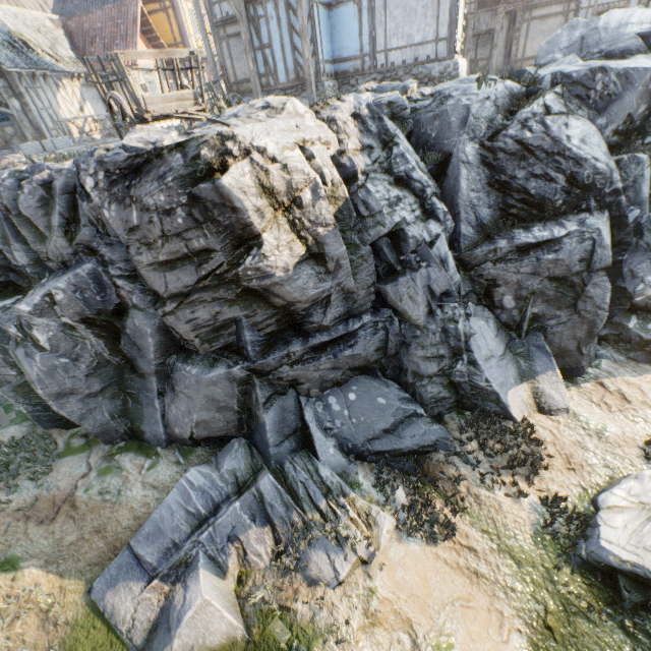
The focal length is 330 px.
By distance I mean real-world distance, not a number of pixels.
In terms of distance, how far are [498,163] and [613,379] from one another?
24.3 ft

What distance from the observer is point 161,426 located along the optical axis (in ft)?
27.5

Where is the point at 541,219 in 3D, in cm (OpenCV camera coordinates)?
(614, -302, 924)

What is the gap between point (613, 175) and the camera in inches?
350

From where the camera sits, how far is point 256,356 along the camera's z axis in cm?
766

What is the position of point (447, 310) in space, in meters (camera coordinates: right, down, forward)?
(3.05, -0.37, 8.16)

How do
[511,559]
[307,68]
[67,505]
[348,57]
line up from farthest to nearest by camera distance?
[348,57]
[307,68]
[67,505]
[511,559]

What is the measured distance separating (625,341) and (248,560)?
520 inches

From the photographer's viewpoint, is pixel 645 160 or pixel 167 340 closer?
pixel 167 340

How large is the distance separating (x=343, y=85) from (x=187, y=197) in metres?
12.3

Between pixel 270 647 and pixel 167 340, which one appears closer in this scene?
pixel 270 647

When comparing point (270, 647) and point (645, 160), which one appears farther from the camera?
point (645, 160)

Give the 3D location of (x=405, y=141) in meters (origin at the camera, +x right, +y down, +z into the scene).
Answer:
(2.12, -4.88, 8.65)

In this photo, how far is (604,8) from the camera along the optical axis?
16.9m

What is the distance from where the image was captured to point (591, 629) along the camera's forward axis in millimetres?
5953

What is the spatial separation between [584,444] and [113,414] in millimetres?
12302

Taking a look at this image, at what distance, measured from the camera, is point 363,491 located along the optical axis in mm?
7789

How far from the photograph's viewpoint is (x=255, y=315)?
7.32 meters

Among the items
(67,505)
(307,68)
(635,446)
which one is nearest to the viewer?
(67,505)

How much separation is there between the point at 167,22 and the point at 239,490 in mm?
29216

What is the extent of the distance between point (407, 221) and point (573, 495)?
7507 mm

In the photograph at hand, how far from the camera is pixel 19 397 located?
9.02 meters

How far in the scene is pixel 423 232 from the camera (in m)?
7.68
